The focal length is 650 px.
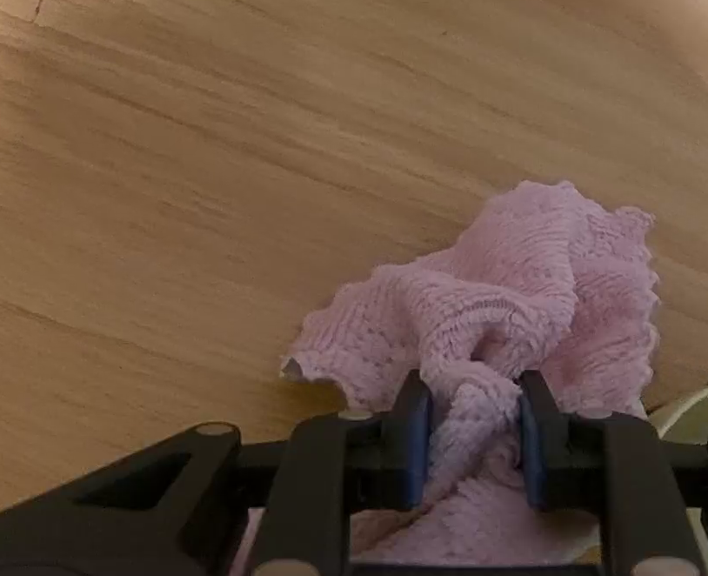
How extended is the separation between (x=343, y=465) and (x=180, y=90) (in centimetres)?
16.7

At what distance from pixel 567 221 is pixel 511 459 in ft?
0.216

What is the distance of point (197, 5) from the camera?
0.727 feet

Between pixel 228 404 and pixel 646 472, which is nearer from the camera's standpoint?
pixel 646 472

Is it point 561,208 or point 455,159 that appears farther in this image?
point 455,159

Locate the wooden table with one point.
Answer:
[216,66]

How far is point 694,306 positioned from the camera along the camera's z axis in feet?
0.832

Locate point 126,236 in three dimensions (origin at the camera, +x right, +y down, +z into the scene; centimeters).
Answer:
(-7.3, -1.5, 19.8)

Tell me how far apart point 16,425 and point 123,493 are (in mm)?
119

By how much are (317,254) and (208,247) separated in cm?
3.6

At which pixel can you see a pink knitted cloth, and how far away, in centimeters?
[503,302], 13.3 centimeters

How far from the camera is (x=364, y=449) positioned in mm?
101

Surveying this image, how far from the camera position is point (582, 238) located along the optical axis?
0.155 meters

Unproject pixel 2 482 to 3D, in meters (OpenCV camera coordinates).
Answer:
(-0.109, 0.060, 0.170)

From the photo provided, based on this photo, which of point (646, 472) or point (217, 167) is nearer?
point (646, 472)

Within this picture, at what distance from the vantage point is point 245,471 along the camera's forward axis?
92 millimetres

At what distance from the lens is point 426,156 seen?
23.4 centimetres

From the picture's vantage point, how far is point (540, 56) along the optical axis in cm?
26.1

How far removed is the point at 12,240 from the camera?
18.7cm
